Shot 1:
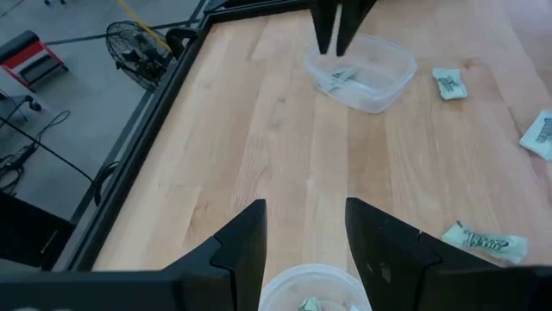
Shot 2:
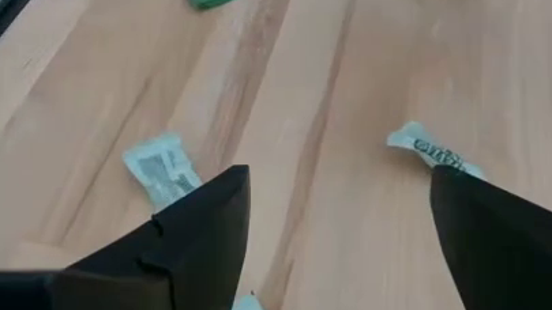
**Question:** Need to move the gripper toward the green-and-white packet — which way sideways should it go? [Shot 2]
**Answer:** Right.

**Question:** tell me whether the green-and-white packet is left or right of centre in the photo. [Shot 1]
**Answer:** Right.

